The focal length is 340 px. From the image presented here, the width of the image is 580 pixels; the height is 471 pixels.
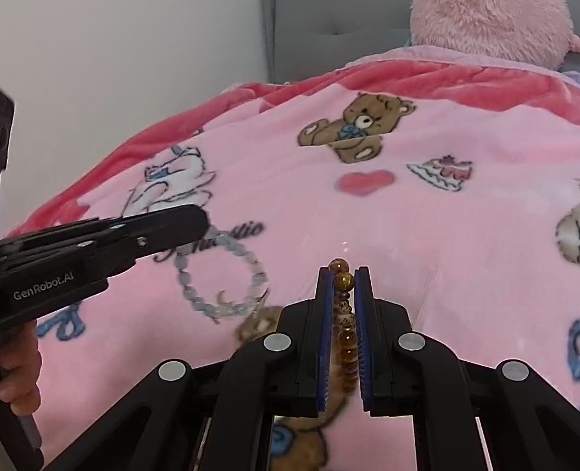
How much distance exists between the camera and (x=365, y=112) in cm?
61.4

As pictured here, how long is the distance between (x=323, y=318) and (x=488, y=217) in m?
0.34

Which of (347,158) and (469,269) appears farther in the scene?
(347,158)

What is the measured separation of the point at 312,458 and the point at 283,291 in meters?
0.18

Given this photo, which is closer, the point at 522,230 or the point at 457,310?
the point at 457,310

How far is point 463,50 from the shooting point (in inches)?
23.24

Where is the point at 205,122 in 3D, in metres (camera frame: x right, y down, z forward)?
(-0.226, -0.286, 0.825)

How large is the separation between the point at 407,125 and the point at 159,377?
1.899ft

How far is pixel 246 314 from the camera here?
35.0cm

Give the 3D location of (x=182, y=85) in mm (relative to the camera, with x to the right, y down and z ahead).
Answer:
(-372, -481, 1005)

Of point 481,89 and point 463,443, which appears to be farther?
point 481,89

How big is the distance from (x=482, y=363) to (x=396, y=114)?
486 millimetres

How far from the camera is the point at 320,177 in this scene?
0.51 metres

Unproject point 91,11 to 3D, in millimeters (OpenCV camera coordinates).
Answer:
(-616, -613, 700)

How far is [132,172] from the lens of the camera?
68.4cm

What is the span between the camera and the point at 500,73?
527 mm

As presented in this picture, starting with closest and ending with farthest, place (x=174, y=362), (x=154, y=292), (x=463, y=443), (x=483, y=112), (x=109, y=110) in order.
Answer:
1. (x=463, y=443)
2. (x=174, y=362)
3. (x=154, y=292)
4. (x=483, y=112)
5. (x=109, y=110)

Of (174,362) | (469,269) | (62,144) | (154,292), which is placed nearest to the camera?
(174,362)

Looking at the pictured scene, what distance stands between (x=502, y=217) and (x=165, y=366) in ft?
1.26

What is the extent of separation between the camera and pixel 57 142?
30.59 inches

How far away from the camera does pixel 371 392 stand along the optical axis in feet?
0.23

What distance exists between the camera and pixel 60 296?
0.10 m

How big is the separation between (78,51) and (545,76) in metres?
1.18
